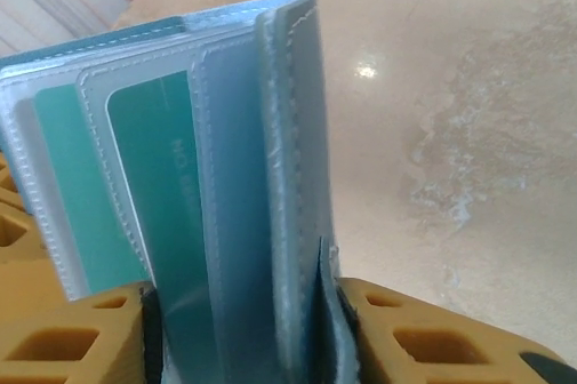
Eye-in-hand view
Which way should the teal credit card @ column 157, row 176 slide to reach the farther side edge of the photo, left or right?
right

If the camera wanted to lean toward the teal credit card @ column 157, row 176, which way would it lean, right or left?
left

